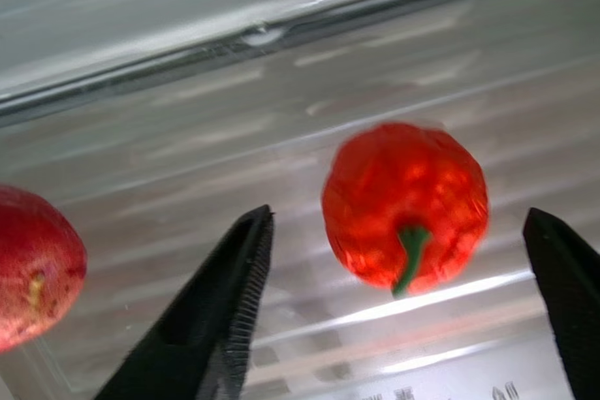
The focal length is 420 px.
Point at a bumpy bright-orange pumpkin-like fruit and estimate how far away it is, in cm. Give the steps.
Pixel: (14, 243)
Opposite edges: (15, 188), (15, 345)
Size in the image = 345 − 188 = 157 px
True size ≈ 7.1 cm
Distance from the camera = focal length × true size ÷ size in the image = 420 × 7.1 ÷ 157 = 19.0 cm
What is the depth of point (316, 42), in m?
0.223
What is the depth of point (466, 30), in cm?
22.7
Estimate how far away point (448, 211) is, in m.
0.177
